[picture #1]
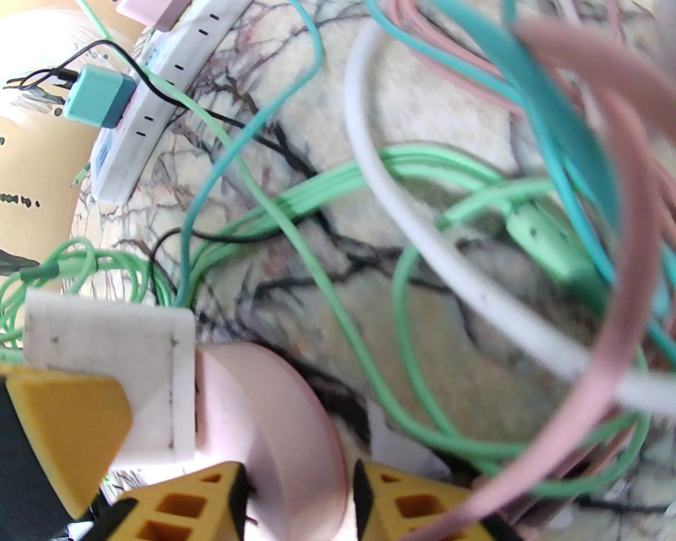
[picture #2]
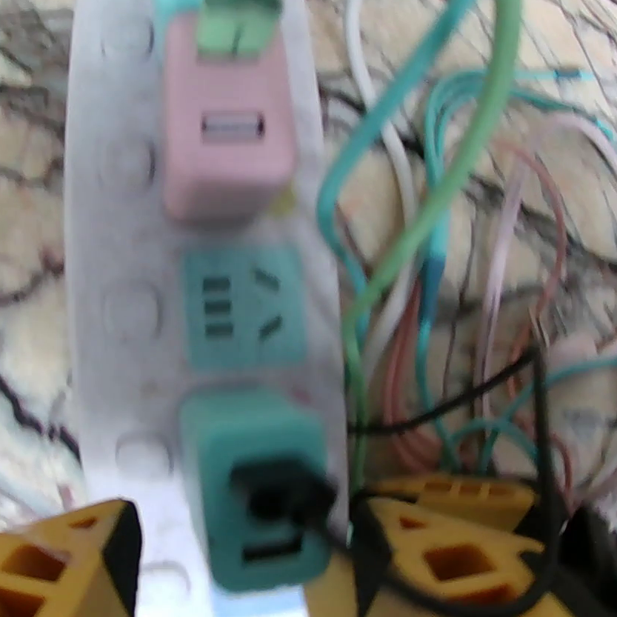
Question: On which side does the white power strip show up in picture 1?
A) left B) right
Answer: A

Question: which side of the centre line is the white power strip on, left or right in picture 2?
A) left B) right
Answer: A

